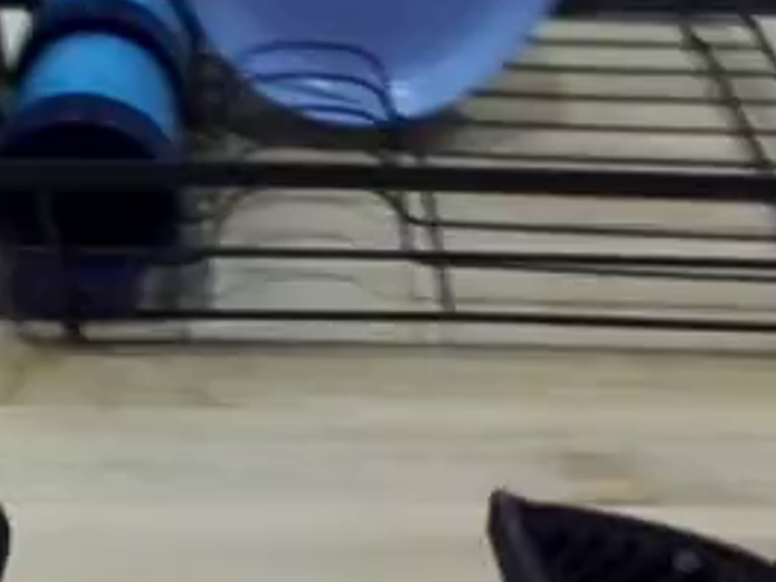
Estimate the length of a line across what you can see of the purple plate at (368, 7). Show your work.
Real span: about 15.6 cm
Opposite edges: (198, 17), (542, 17)
Span in pixels = 542 - 198 = 344 px
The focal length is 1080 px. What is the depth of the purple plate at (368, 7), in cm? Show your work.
Depth = focal length * real span / span in pixels = 1080 * 15.6 / 344 = 49.0 cm
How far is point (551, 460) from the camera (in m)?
0.40
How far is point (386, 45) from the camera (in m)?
0.51
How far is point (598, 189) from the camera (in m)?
0.36
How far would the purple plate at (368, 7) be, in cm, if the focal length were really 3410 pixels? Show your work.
Depth = focal length * real span / span in pixels = 3410 * 15.6 / 344 = 154.6 cm
